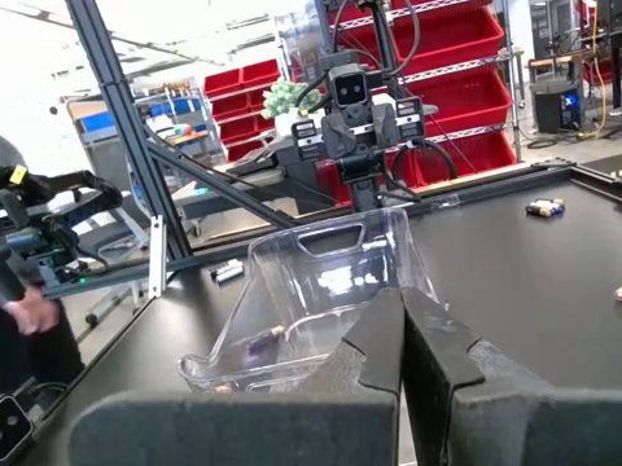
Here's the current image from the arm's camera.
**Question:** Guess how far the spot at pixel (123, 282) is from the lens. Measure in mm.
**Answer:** 814 millimeters.

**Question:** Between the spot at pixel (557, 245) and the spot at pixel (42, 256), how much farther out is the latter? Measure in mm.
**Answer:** 322 millimeters.

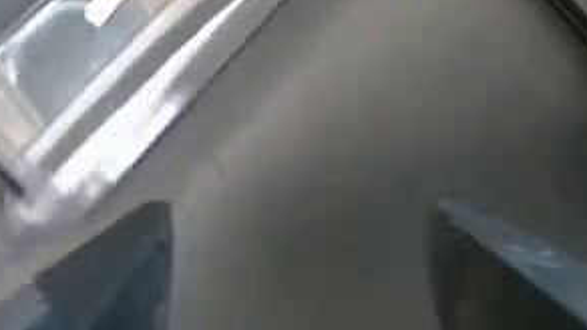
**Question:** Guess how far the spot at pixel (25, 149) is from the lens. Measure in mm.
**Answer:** 296 millimeters.

